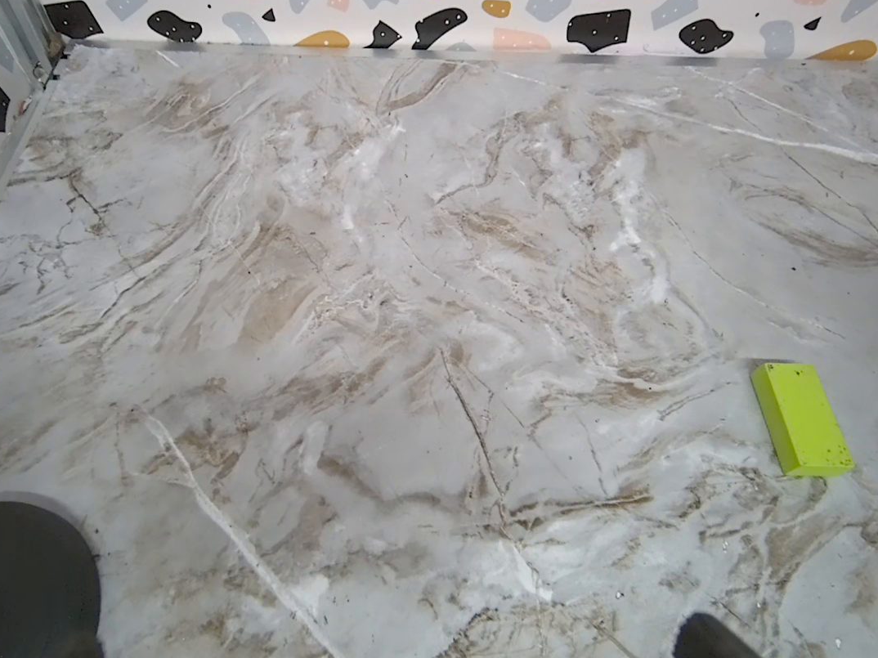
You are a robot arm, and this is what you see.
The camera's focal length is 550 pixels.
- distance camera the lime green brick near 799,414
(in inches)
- 11.9 in
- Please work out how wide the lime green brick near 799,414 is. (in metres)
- 0.037 m
